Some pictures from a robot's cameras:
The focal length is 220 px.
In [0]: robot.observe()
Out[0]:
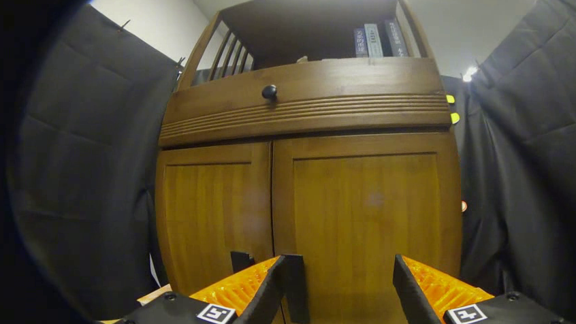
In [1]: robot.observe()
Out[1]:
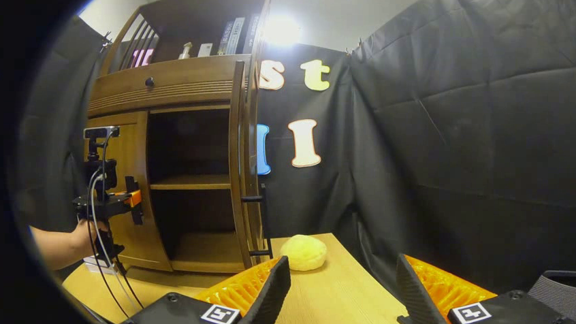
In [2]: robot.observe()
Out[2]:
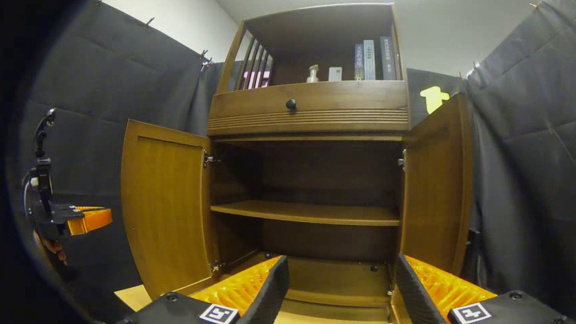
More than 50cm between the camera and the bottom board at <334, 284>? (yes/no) yes
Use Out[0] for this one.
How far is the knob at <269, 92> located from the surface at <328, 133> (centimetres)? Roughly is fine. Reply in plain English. The Euclidean distance from the knob at <269, 92> to the surface at <328, 133> measures 12cm.
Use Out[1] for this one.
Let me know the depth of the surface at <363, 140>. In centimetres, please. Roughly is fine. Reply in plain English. The range from the camera to the surface at <363, 140> is 116cm.
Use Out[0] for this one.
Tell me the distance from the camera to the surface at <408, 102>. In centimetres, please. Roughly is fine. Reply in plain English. From the look of it, the surface at <408, 102> is 28cm from the camera.
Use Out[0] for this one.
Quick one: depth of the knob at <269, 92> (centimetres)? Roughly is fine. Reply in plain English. Looking through the camera, the knob at <269, 92> is about 33cm away.
